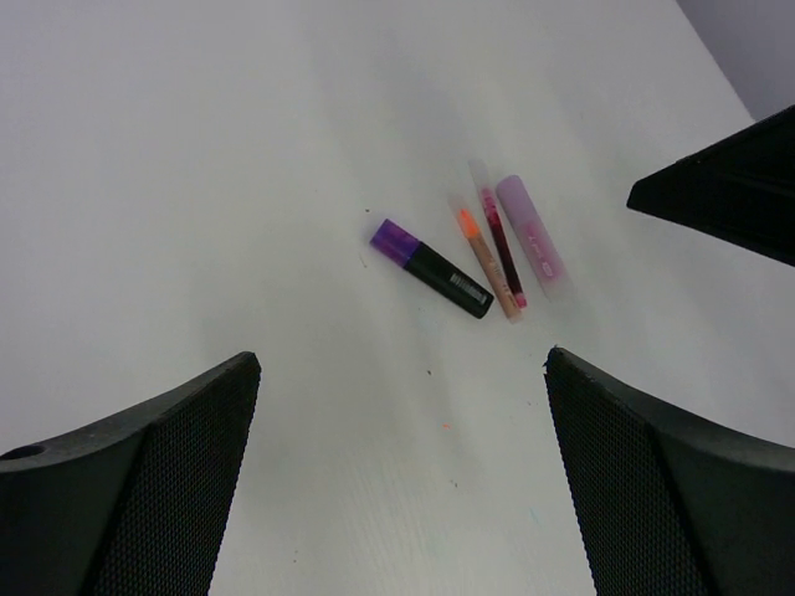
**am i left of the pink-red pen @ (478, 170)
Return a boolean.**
True

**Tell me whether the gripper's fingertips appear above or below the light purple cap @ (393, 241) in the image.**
The gripper's fingertips appear below the light purple cap @ (393, 241) in the image.

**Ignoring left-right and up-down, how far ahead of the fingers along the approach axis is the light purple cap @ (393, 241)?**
189 mm from the fingertips.

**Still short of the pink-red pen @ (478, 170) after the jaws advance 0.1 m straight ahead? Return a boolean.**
True

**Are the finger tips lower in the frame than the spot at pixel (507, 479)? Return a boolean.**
False.

